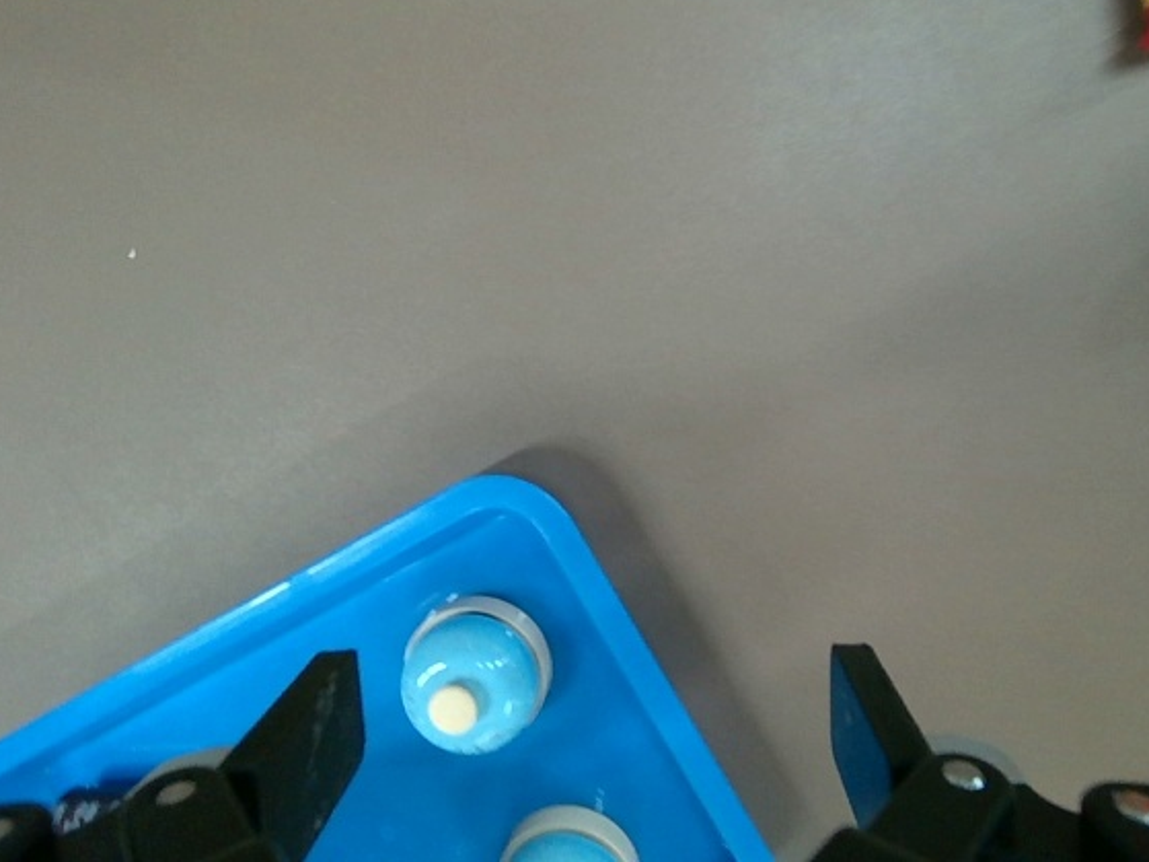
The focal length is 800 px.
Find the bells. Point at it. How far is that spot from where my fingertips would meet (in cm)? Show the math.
Where the fingertips would meet: at (595, 661), depth ≈ 16.4 cm
Bells: at (475, 677), depth ≈ 32.3 cm
Ahead = object depth - fingertip depth = 32.3 - 16.4 = 15.9 cm
Right of the fingertips ≈ -5.9 cm
Down from the fingertips ≈ 6.5 cm
Total distance = sqrt(ahead^2 + right^2 + down^2) = sqrt(15.9^2 + (-5.9)^2 + 6.5^2) = 18.2 cm
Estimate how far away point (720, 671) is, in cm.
35.6
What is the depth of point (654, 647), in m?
0.357
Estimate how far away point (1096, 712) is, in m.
0.346
